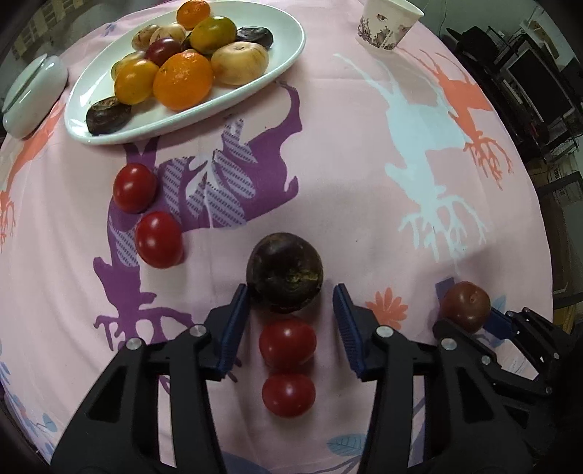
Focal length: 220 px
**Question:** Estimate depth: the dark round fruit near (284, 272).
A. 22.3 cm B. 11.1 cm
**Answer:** B. 11.1 cm

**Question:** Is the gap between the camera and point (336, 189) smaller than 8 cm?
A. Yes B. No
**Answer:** B. No

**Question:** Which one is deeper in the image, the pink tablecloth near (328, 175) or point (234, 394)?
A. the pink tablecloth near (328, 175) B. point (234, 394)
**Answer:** A. the pink tablecloth near (328, 175)

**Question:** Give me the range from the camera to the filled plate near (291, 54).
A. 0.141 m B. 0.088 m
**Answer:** A. 0.141 m

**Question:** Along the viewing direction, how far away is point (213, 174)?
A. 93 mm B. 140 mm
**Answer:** B. 140 mm

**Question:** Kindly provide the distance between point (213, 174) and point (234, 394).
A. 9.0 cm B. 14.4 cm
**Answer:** B. 14.4 cm

